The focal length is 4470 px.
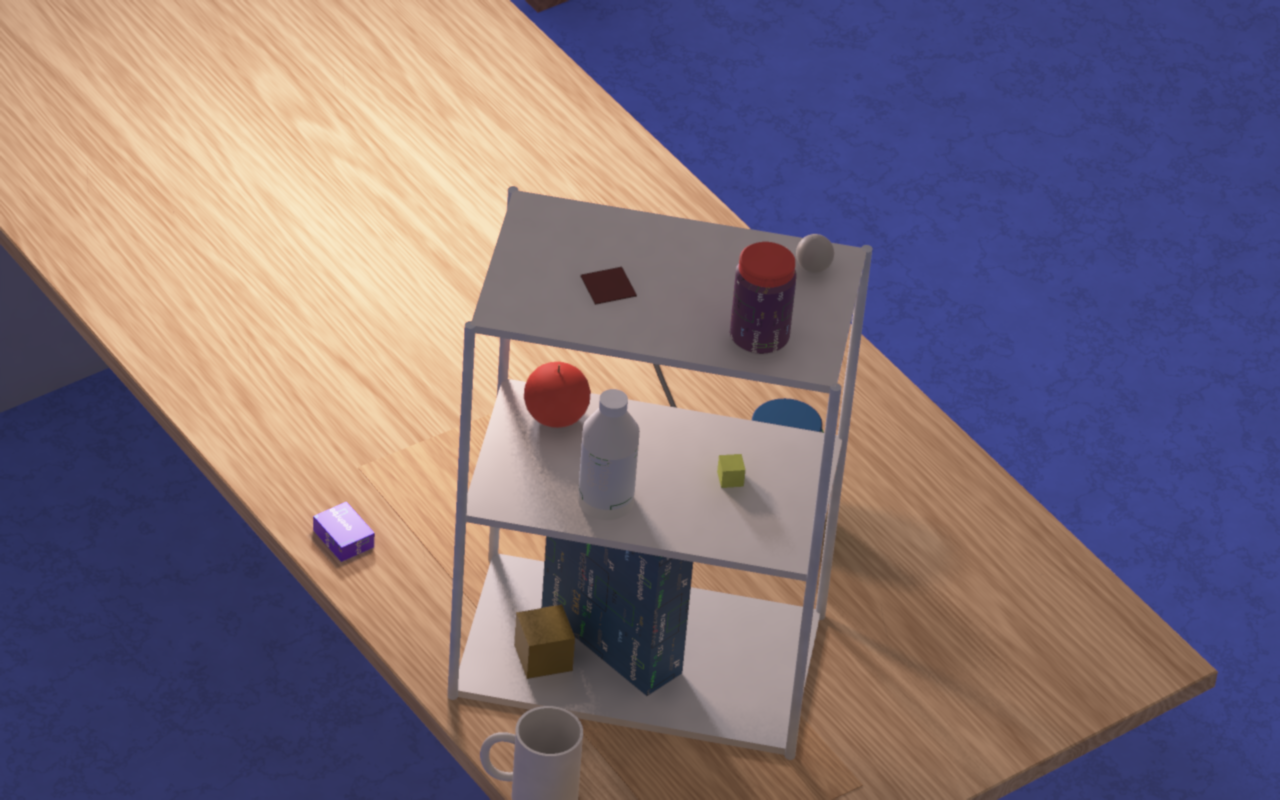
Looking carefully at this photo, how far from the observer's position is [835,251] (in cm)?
467.7

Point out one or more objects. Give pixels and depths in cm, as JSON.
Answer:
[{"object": "tile", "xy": [608, 285], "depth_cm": 461.3}, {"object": "mug", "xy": [541, 755], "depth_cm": 474.6}]

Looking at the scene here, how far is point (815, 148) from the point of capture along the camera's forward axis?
22.423 ft

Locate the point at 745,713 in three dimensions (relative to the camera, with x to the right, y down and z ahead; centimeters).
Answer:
(11.6, 34.6, 493.4)

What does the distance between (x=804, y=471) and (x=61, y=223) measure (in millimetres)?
1135

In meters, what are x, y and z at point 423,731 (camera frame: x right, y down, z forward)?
(-0.286, 0.438, 5.913)

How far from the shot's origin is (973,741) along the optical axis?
4940mm

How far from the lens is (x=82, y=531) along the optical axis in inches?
241.87

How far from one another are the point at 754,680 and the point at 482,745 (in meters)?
0.349

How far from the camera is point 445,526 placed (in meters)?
5.132

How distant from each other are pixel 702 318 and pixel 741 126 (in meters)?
2.299

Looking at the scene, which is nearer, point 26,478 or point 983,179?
point 26,478

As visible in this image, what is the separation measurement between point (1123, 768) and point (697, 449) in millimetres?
1317

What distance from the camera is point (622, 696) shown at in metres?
4.941

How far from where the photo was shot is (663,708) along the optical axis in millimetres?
4932

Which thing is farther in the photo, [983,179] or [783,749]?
[983,179]

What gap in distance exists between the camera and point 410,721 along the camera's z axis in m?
5.925
